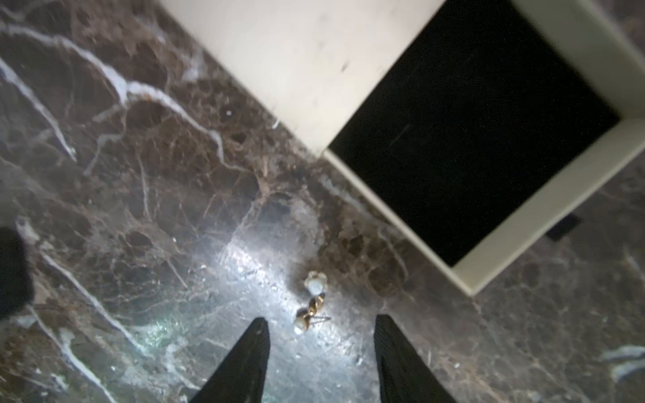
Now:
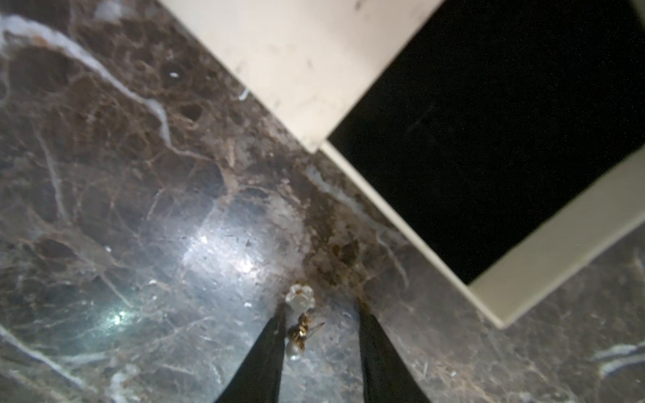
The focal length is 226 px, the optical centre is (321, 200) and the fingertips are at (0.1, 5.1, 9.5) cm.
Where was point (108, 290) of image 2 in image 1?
[171, 272]
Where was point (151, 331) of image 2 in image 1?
[199, 308]
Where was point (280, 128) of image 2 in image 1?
[301, 147]
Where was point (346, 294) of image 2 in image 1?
[354, 281]
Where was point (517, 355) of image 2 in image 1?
[519, 350]
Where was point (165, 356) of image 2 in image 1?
[208, 331]
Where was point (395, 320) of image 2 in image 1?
[398, 308]
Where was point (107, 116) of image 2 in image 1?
[182, 142]
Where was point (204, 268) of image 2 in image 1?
[242, 256]
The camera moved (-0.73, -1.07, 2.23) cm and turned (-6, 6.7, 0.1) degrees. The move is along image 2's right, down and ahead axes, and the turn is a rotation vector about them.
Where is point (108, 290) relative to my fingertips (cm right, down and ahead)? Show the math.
Match in image 1: (171, 272)
Lens distortion: small
With the camera's turn undone = (171, 272) rotated by (6, -6.7, -0.1) degrees = (135, 252)
Parallax in y = 252 − 290 = -38 px
Pixels from centre = 252 − 200 = 52 px
Depth = (focal length × move down − pixels from centre × move ahead) ÷ parallax = (226 × (-1.07) − 52 × 2.23) ÷ (-38) = (-241.82 − 115.96) ÷ (-38) = -357.78 ÷ (-38) = 9.4 cm
Right of the camera ≈ -8.9 cm
Down from the camera ≈ 3.5 cm
Offset = (right, down, depth) − fingertips = (-8.9, 3.5, 9.4) − (0.1, 5.1, 9.5) = (-9.0, -1.6, -0.1) cm
Would closing now pinch that exact spot? no
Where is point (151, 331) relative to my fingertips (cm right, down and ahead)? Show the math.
Match in image 1: (199, 308)
Lens distortion: small
With the camera's turn undone = (199, 308) rotated by (6, -6.7, -0.1) degrees = (169, 287)
Parallax in y = 287 − 331 = -44 px
Pixels from centre = 287 − 200 = 87 px
Depth = (focal length × move down − pixels from centre × move ahead) ÷ parallax = (226 × (-1.07) − 87 × 2.23) ÷ (-44) = (-241.82 − 194.01) ÷ (-44) = -435.83 ÷ (-44) = 9.9 cm
Right of the camera ≈ -7.5 cm
Down from the camera ≈ 5.4 cm
Offset = (right, down, depth) − fingertips = (-7.5, 5.4, 9.9) − (0.1, 5.1, 9.5) = (-7.6, 0.3, 0.4) cm
Would closing now pinch that exact spot? no
